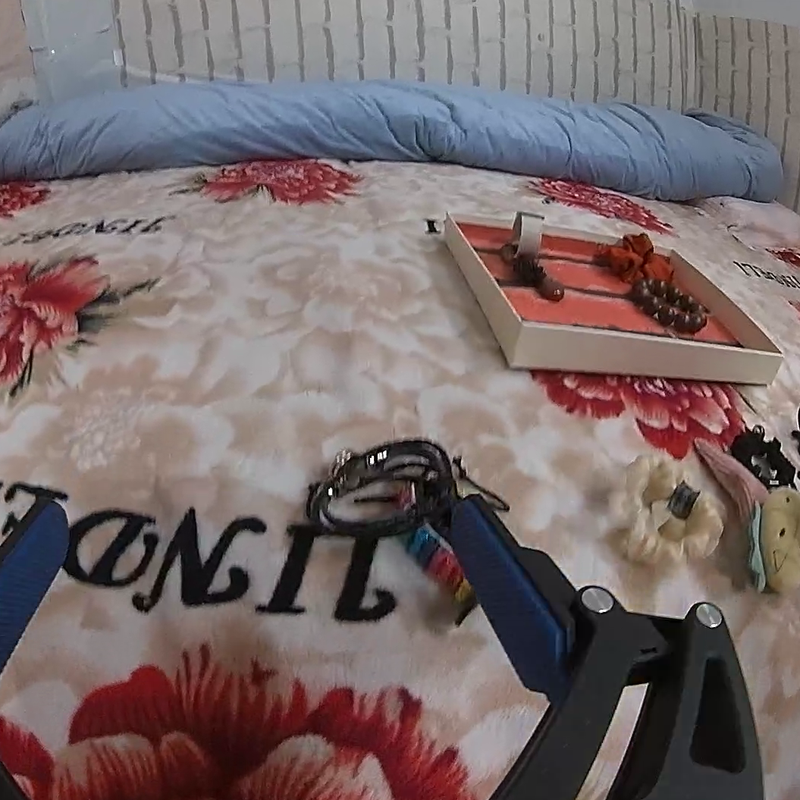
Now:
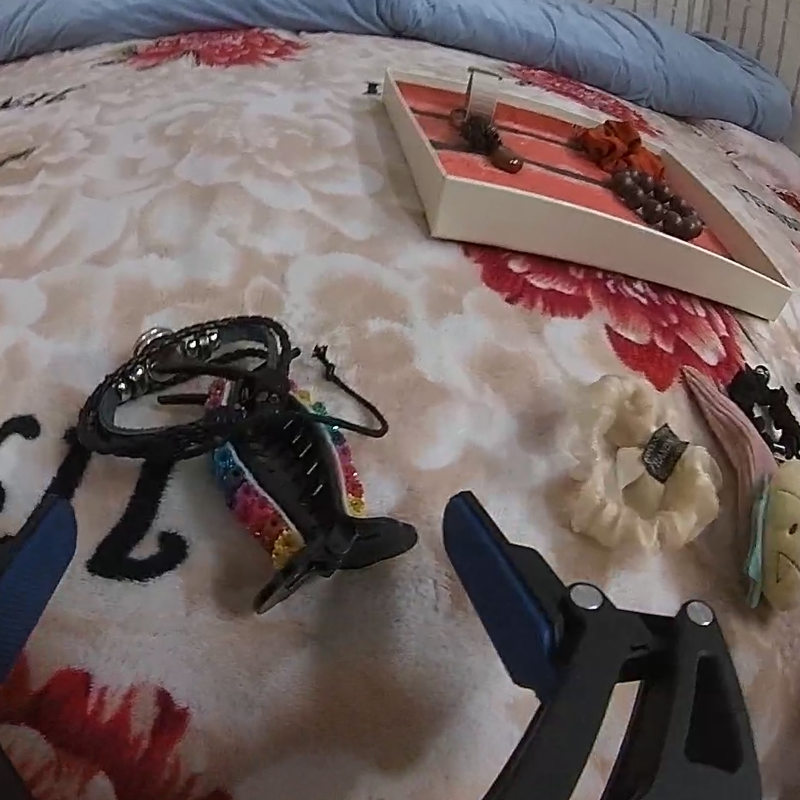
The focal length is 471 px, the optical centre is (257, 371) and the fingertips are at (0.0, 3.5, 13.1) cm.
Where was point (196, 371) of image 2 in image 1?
[376, 479]
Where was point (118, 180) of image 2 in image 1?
[251, 320]
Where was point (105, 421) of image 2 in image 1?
[336, 519]
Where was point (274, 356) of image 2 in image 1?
[442, 466]
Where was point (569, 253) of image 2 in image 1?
[606, 367]
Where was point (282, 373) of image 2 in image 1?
[451, 478]
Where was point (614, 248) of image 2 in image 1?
[639, 358]
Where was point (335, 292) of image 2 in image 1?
[454, 417]
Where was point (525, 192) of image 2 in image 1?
[574, 327]
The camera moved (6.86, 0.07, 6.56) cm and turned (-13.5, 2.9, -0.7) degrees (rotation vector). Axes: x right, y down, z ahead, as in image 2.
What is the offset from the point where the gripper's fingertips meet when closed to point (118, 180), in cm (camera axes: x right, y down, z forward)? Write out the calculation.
Same point in image 1: (251, 320)
Lens distortion: too large to triangulate
Depth ≈ 26.6 cm
Right of the camera ≈ -8.6 cm
Down from the camera ≈ -11.9 cm
From the fingertips = (right, down, depth) − fingertips = (-8.6, -11.9, 26.6) − (0.0, 3.5, 13.1) = (-8.6, -15.4, 13.5) cm
Between the fingers? no
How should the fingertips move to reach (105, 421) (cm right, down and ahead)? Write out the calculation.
Same point in image 1: (336, 519)
Lens distortion: small
Without the rotation = (336, 519) rotated by (13.5, -2.9, 0.7) degrees = (308, 404)
Shift in x = 308 − 105 = 203 px
Pixels from centre = 308 − 257 = 51 px
Depth = (focal length × move right − pixels from centre × move ahead) / shift = (471 × 6.86 − 51 × 6.56) / 203 = (3231.06 − 334.56) / 203 = 2896.5 / 203 = 14.3 cm
Right of the camera ≈ -4.8 cm
Down from the camera ≈ 1.6 cm
From the fingertips = (right, down, depth) − fingertips = (-4.8, 1.6, 14.3) − (0.0, 3.5, 13.1) = (-4.8, -1.9, 1.2) cm
Between the fingers? no
